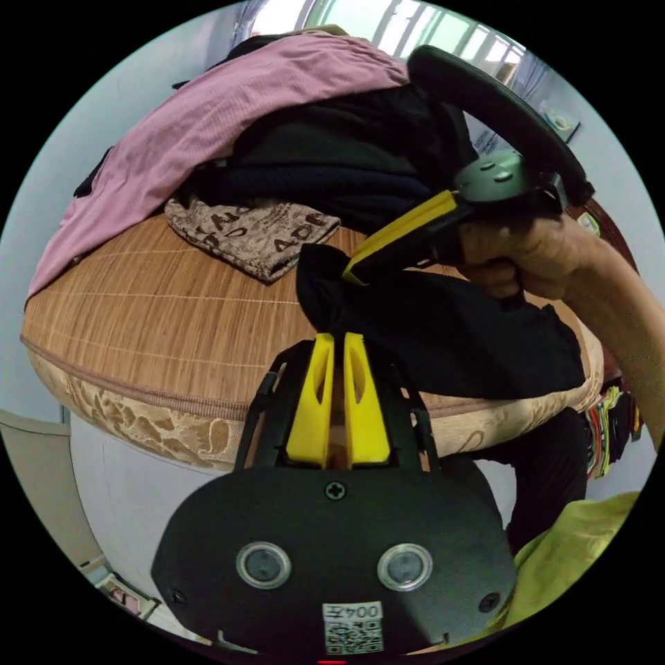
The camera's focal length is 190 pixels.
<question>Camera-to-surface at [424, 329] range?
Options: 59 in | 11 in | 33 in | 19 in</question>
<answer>11 in</answer>
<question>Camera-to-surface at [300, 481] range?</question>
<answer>2 in</answer>
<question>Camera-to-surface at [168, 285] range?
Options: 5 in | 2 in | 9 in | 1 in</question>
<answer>9 in</answer>
